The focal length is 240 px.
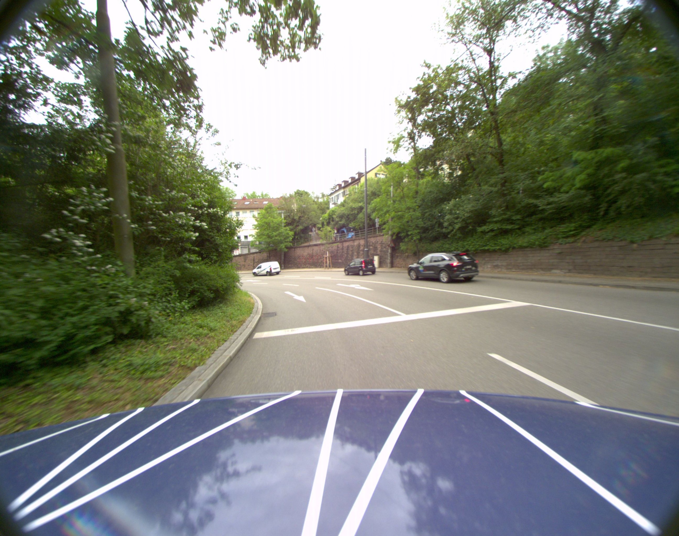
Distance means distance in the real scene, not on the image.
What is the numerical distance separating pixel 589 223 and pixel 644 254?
2731mm

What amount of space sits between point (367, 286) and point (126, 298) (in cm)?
1197

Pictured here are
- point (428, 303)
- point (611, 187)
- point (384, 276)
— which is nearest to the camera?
point (428, 303)

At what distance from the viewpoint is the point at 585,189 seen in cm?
1230

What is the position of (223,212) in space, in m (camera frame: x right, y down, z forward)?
(-4.56, -2.27, 9.23)

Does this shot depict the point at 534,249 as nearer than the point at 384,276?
Yes

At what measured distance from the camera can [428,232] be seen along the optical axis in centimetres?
2308

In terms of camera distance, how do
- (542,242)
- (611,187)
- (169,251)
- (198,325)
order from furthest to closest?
(542,242), (611,187), (169,251), (198,325)

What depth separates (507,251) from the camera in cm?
1586

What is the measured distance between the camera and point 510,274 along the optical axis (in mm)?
15027

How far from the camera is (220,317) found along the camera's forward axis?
722cm

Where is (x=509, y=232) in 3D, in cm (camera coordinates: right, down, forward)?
(1175, -269, 1666)

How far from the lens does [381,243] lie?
2819 cm

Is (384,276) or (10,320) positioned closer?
(10,320)

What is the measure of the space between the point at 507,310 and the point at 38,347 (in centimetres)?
930

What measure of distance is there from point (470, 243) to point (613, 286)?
1006cm

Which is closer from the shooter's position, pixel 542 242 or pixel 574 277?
pixel 574 277

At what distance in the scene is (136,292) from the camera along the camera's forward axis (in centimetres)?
433

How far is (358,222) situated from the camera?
4179 cm

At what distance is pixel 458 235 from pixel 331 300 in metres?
13.5

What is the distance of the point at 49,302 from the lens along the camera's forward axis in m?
3.01

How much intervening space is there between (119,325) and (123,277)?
4.37ft

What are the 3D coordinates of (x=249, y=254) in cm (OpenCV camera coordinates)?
(-1692, -303, 4411)
